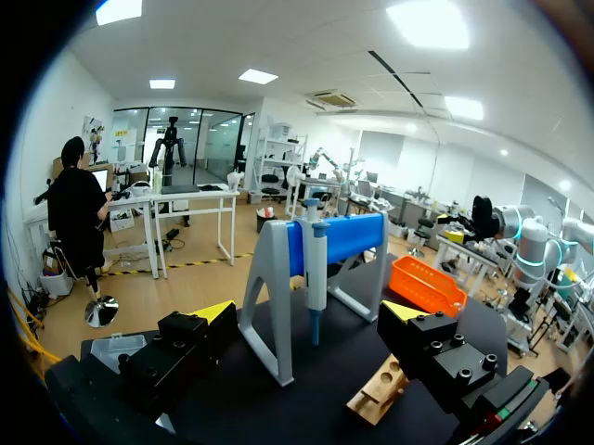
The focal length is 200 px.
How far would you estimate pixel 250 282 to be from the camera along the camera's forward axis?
28.3 centimetres

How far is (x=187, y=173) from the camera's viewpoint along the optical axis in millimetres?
4644

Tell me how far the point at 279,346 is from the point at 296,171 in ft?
9.881

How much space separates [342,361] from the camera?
1.104ft

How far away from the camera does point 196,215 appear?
9.691ft

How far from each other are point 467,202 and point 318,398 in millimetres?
5345

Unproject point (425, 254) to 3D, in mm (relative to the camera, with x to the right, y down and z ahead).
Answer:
(2135, 402, 3074)

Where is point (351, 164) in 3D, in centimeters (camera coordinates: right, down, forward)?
(75.5, -114.5, 314.4)

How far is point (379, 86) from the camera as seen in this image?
2395 mm

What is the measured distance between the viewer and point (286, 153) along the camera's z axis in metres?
4.611

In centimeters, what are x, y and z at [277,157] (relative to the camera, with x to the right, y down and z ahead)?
(-73.8, -187.4, 463.8)

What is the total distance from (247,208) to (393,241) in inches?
112.21

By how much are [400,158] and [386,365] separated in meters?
5.949

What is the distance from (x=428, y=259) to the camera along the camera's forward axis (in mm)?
2888

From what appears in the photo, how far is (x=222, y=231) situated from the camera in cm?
260.3

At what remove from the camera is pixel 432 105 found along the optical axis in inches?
91.32

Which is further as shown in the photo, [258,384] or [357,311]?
[357,311]

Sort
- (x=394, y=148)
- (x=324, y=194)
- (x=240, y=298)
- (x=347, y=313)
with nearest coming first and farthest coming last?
(x=347, y=313), (x=240, y=298), (x=324, y=194), (x=394, y=148)

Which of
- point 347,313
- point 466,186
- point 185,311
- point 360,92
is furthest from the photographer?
point 466,186

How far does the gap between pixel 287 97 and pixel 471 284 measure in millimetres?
5311

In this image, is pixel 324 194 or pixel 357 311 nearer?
pixel 357 311

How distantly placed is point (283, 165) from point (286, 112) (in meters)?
1.439

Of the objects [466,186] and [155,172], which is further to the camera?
[466,186]
